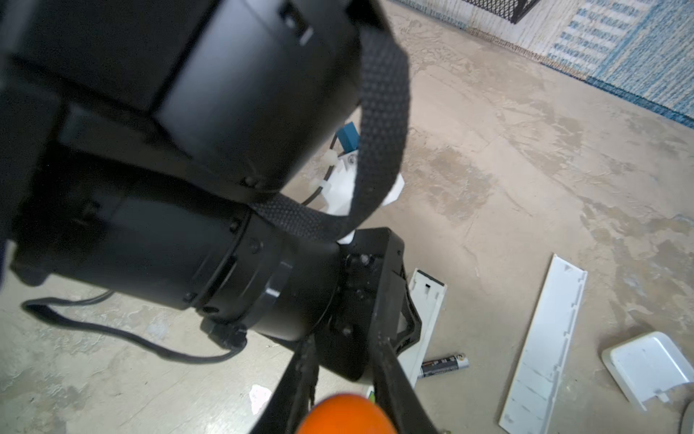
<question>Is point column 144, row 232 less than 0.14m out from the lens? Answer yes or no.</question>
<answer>Yes.</answer>
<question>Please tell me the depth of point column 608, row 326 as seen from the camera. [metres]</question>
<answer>Point column 608, row 326 sits about 0.208m away.</answer>
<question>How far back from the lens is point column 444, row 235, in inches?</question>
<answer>Depth: 9.8in.</answer>
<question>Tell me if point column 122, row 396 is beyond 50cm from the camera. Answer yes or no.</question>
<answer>No.</answer>
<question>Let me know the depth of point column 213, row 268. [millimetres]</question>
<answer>Around 84mm.</answer>
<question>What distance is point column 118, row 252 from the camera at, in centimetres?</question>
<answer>Point column 118, row 252 sits about 7.0cm away.</answer>
